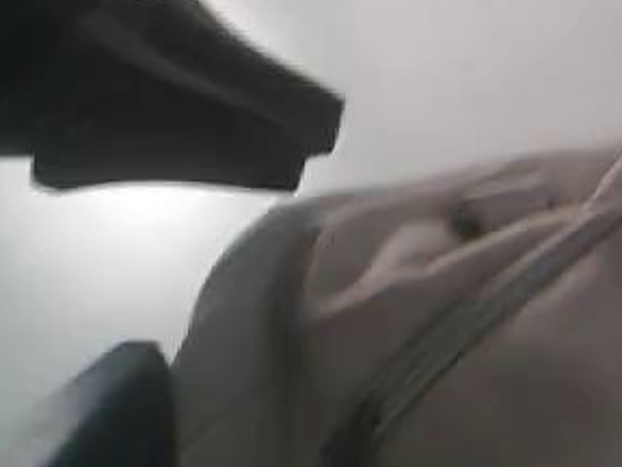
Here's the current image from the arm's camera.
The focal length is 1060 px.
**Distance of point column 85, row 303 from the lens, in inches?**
26.2 inches

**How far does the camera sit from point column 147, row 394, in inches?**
4.2 inches

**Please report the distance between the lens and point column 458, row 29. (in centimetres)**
98.3 centimetres

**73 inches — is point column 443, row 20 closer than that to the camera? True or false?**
True

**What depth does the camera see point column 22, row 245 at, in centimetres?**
73.2 centimetres

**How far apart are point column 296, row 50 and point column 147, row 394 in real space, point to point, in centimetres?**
91.9 centimetres

